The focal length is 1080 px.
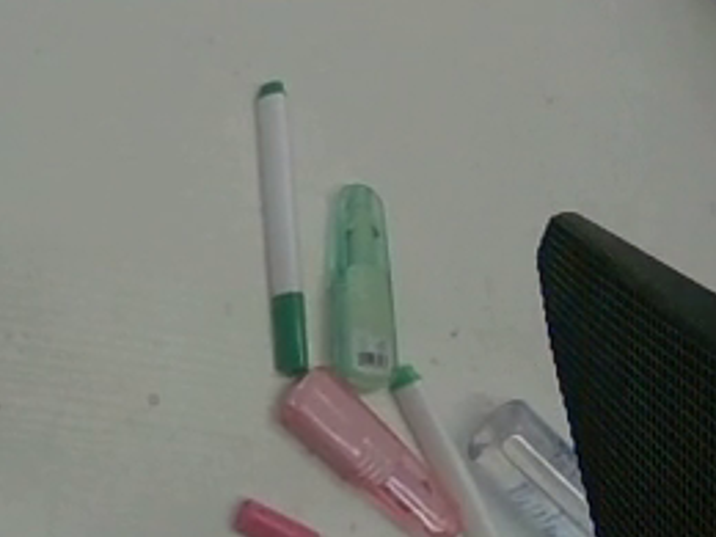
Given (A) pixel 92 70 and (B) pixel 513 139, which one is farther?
(B) pixel 513 139

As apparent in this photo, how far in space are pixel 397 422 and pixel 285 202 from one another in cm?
9.9

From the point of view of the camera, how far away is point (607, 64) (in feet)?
1.79

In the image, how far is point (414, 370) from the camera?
1.473 feet

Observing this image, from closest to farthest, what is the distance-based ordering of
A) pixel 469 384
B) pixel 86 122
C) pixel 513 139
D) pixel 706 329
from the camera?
pixel 706 329 → pixel 86 122 → pixel 469 384 → pixel 513 139

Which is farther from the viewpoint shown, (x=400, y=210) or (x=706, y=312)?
(x=400, y=210)

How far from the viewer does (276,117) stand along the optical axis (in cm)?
45.0

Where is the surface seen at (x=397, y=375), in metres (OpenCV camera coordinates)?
(0.015, 0.042, 0.445)

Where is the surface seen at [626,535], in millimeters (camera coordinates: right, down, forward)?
(29, 28, 124)

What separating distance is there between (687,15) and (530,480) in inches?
10.91

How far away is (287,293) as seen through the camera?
0.43 m

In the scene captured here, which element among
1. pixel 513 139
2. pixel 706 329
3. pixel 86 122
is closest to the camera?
pixel 706 329

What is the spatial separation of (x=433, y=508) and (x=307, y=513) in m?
0.05

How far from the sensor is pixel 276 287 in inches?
17.05

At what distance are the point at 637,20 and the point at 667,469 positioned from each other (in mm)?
493

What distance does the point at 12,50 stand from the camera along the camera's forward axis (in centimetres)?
41.2

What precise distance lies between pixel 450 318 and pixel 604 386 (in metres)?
0.34

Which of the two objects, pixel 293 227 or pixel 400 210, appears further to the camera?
pixel 400 210

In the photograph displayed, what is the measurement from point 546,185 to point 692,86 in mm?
118

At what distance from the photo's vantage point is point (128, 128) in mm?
425

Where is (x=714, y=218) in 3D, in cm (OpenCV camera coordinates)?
(17.5, -2.6, 54.7)

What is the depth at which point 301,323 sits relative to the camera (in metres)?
0.43

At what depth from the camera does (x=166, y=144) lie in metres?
0.43
